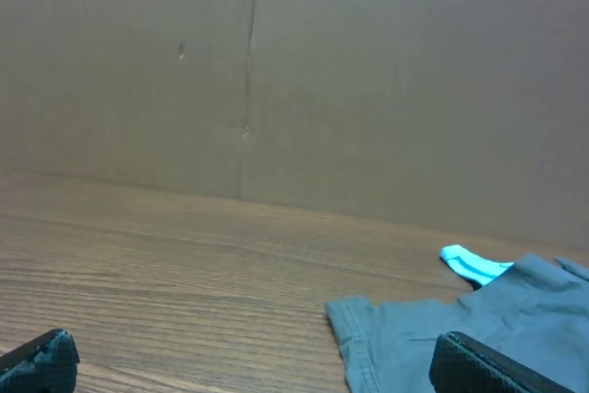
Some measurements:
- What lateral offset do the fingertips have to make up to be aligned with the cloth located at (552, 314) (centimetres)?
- Right: 28.6 centimetres
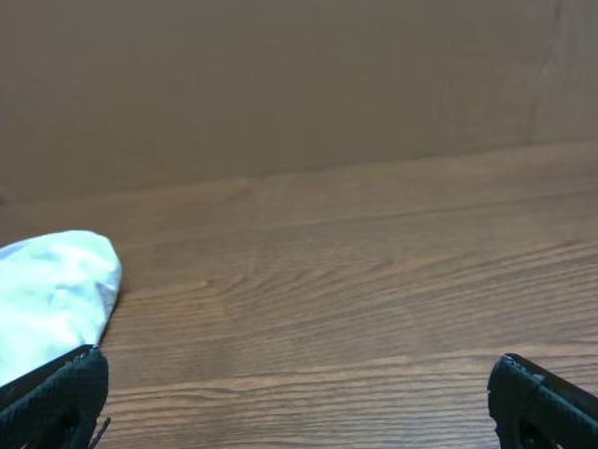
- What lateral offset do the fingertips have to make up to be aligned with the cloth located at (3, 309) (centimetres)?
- Left: 23.1 centimetres
